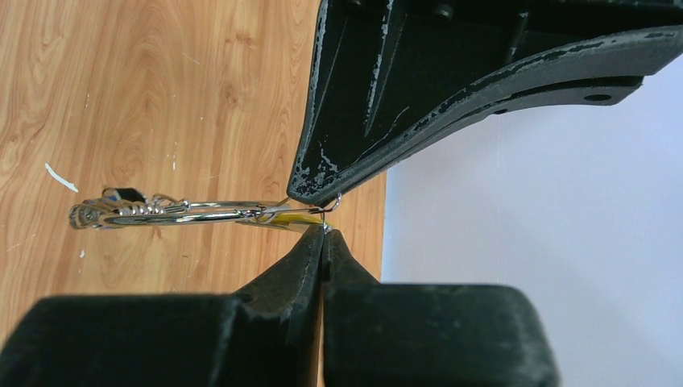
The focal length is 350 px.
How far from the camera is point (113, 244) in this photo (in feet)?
1.117

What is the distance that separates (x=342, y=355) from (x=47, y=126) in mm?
380

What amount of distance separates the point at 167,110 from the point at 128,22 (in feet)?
0.309

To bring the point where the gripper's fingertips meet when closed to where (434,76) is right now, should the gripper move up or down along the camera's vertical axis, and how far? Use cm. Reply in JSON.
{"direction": "up", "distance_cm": 5.5}

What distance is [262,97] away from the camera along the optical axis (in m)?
0.501

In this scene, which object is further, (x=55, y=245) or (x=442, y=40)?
(x=55, y=245)

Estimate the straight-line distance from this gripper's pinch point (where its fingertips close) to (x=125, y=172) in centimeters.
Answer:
29.5

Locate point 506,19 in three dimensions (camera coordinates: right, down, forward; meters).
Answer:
(0.049, -0.050, 0.100)

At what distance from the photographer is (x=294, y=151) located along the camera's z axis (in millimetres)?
552

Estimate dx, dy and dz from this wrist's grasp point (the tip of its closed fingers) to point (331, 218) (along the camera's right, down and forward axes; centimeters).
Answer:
(-0.6, 3.0, 47.6)

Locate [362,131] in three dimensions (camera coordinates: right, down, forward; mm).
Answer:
(8, -21, 121)

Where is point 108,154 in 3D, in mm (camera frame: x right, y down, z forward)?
(-227, -37, 339)

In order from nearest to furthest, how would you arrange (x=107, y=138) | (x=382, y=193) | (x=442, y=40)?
(x=442, y=40), (x=107, y=138), (x=382, y=193)

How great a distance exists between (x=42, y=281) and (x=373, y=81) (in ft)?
1.125

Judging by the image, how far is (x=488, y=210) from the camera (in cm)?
67.5

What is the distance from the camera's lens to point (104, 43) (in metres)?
0.339

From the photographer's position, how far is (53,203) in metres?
0.303

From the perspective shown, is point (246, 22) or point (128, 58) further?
point (246, 22)

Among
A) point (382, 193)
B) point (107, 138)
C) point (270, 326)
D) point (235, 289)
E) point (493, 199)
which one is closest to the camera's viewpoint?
point (270, 326)

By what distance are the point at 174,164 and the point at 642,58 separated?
404 millimetres

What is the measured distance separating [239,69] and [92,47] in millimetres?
176

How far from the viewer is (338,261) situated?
0.102 metres

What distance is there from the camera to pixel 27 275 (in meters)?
0.288

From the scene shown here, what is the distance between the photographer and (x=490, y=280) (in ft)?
2.139

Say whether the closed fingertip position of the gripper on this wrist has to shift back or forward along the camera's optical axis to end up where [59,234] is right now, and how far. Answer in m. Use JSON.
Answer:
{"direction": "forward", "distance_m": 0.157}

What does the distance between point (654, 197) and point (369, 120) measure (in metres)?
0.641
